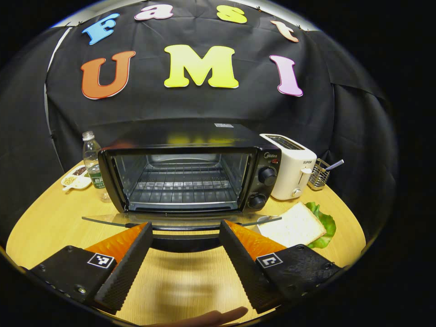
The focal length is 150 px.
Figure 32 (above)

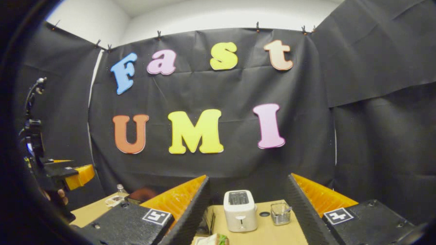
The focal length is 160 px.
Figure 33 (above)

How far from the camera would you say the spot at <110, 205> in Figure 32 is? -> Somewhere near 11.4 inches.
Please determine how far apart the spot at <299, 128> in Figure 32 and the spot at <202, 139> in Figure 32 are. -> They're about 27.6 inches apart.
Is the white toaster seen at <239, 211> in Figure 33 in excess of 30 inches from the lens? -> no
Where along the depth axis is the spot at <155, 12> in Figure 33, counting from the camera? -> Maybe 48.7 inches.
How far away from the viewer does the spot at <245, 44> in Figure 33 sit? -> Around 39.7 inches.
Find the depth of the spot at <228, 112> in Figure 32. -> It's 26.2 inches away.
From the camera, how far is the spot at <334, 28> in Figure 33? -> Looks like 23.0 inches.
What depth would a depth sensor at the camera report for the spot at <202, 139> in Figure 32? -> Looks like 10.2 inches.
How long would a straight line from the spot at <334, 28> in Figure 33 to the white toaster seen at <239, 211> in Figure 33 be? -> My estimate is 48.7 inches.
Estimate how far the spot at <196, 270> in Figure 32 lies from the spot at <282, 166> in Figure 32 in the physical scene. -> The distance is about 12.6 inches.
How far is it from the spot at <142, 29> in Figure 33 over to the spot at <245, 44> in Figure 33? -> Roughly 43.5 inches in a straight line.
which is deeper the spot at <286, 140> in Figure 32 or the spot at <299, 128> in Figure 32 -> The spot at <299, 128> in Figure 32 lies farther out.
